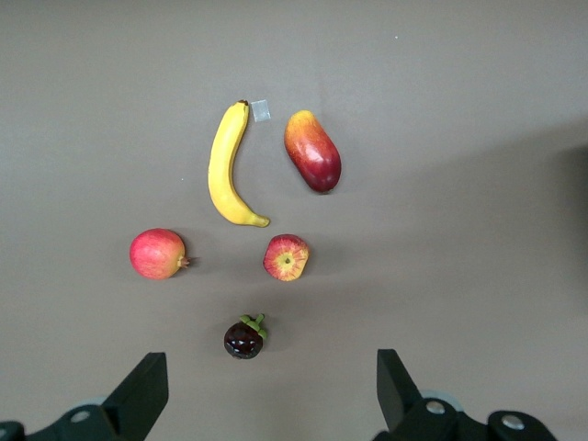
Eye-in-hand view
Taking depth into account, the small pale scrap at pixel [262, 111] and the point at [151, 98] are 7 in apart.
Taking depth into account, the point at [179, 269] and the fruit group at pixel [243, 341] are 6 in apart.
Seen from the camera, the point at [60, 177] lies at a depth of 22 in.
From the lens, the small pale scrap at pixel [262, 111] is about 21 in away.
